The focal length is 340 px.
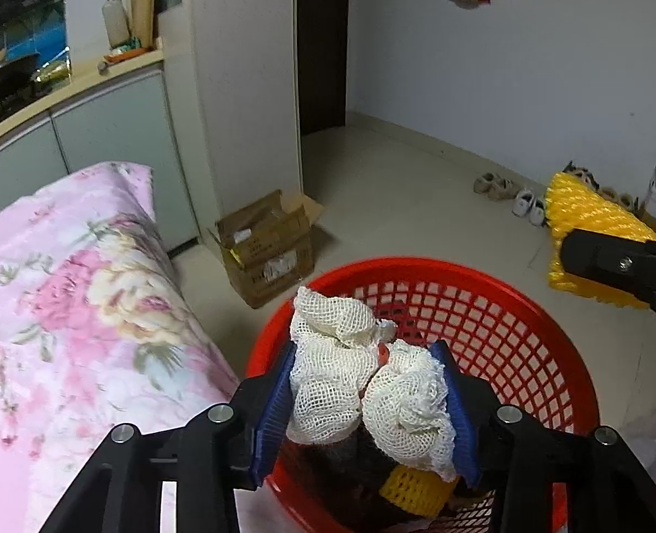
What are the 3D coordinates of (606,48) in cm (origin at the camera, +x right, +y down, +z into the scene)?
(117.2, -96.3, 85.1)

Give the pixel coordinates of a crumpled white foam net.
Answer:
(357, 375)

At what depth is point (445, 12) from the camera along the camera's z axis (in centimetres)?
134.0

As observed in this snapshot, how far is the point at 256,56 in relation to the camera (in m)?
0.77

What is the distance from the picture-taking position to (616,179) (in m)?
1.13

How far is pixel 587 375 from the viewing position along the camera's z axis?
15.7 centimetres

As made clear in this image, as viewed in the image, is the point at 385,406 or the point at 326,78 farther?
the point at 326,78

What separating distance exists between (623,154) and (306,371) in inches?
68.50

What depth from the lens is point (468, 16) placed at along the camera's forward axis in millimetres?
1267

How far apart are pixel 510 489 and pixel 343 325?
0.07m

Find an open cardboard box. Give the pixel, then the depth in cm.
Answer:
(269, 249), 98.3 cm

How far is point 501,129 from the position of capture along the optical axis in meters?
1.51

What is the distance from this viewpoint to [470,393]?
8.1cm

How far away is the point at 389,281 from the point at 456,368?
145mm

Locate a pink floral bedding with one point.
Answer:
(32, 331)

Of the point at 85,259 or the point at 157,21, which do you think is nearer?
the point at 85,259

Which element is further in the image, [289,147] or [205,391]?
[289,147]

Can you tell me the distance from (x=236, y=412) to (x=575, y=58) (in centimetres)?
174.6

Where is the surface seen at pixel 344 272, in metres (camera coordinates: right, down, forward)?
(0.011, 0.004, 0.223)

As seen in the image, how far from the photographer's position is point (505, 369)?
9.38 inches

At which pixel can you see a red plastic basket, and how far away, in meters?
[544,342], 0.194 meters

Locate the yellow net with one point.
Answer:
(582, 210)
